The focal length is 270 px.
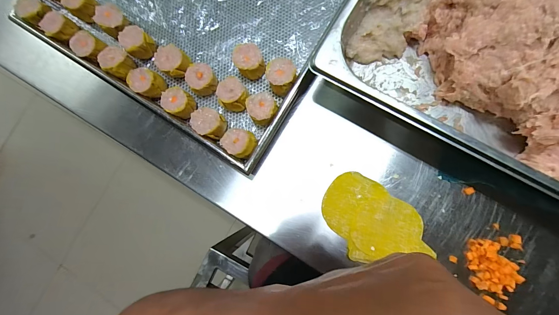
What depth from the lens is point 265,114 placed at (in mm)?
310

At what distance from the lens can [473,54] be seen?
27.4 cm

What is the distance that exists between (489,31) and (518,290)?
0.281 metres

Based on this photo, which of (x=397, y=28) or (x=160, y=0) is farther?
(x=160, y=0)

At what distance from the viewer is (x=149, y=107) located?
335 mm

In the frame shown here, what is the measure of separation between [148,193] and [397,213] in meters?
1.891

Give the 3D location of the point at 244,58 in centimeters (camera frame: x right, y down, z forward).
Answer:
(-4.3, -12.1, 32.4)

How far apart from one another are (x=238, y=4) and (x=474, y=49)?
0.293 m

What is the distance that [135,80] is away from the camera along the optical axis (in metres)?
0.338

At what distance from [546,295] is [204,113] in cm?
43.8

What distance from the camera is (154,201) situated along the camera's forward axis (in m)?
1.909

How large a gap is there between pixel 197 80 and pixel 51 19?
0.796 feet

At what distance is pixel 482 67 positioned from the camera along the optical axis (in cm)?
27.5

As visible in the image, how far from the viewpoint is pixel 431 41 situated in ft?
1.049

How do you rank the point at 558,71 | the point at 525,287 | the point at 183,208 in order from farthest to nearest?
the point at 183,208 > the point at 525,287 > the point at 558,71

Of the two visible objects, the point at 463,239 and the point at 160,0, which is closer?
the point at 463,239

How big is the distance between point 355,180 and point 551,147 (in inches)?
7.86

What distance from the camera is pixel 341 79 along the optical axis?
0.898ft

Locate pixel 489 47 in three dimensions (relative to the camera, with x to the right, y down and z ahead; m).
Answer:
(0.213, -0.111, 0.269)

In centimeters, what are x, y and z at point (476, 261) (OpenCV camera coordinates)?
(22.0, 11.6, 29.7)

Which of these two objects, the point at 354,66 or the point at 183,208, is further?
the point at 183,208

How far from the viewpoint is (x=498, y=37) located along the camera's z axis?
0.261 meters

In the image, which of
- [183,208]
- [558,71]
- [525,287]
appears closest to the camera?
[558,71]
